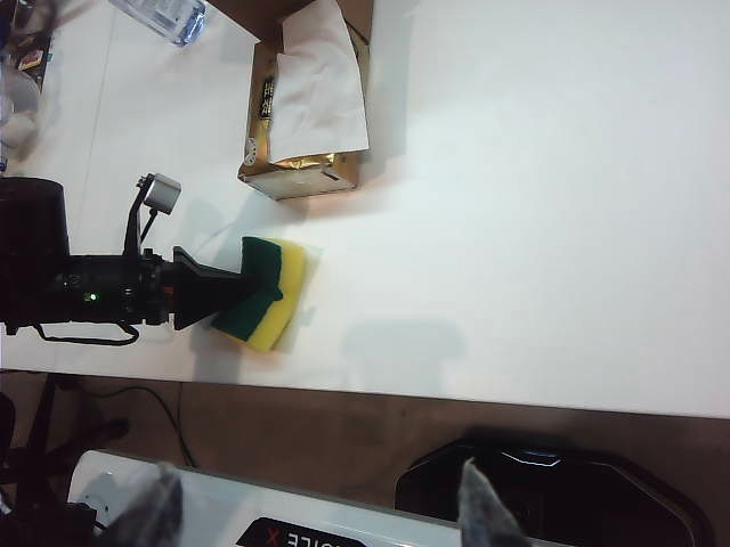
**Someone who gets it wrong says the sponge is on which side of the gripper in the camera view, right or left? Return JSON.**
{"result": "right"}

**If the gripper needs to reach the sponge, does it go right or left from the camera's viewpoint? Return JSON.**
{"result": "left"}

